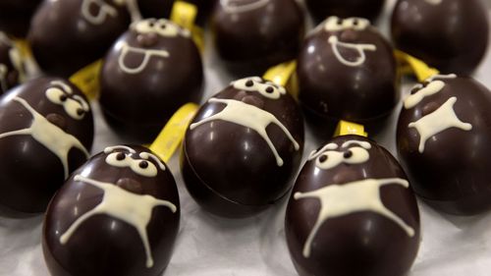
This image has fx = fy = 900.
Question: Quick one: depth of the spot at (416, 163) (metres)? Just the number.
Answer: 0.437

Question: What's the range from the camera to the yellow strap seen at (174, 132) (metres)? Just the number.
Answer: 0.472

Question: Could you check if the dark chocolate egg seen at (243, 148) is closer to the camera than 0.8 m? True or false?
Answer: True.

